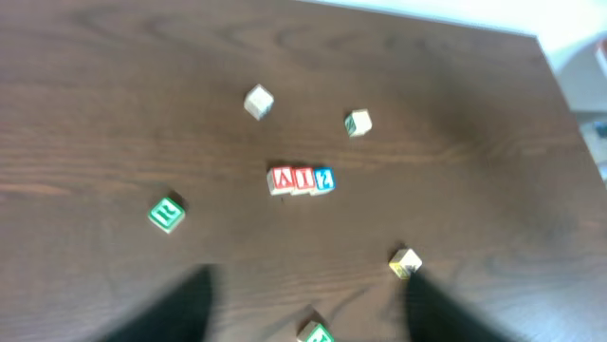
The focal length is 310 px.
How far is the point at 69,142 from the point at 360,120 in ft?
1.318

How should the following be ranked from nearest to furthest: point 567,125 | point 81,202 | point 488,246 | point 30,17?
1. point 81,202
2. point 30,17
3. point 488,246
4. point 567,125

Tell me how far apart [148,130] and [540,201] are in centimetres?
75.3

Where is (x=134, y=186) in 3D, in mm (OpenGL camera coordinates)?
(-215, -19, -382)

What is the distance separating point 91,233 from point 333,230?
1.009 ft

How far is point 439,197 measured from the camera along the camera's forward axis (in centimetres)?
55.0

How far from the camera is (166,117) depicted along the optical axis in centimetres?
42.3

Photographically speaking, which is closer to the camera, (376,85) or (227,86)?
(227,86)

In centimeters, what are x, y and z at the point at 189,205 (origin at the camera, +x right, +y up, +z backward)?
(-15.1, -4.4, -39.8)

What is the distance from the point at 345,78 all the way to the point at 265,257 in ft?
1.128

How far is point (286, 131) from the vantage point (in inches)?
19.01

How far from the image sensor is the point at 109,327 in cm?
33.1

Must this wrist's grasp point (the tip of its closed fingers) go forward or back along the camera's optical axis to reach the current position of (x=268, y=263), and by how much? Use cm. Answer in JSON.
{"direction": "forward", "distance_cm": 31.6}

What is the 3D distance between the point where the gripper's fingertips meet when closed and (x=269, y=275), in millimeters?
332

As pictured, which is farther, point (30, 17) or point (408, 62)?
point (408, 62)

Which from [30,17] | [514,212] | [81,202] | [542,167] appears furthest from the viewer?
[542,167]

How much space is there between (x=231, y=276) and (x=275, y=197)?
0.121m

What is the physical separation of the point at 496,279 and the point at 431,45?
0.493 m

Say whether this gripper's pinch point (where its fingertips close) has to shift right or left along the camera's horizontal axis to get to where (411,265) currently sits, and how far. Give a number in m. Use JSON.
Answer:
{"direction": "right", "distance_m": 0.156}

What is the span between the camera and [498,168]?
24.81 inches

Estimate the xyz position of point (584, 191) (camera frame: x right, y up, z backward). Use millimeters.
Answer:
(651, -47, -712)

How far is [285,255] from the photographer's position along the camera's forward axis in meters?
0.423

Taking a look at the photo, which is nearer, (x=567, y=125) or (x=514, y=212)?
(x=514, y=212)

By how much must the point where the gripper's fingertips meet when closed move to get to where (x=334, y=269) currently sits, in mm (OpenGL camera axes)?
(41, -106, -346)

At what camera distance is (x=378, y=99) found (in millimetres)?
572

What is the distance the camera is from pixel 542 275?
579mm

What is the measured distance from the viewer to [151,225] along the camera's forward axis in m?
0.375
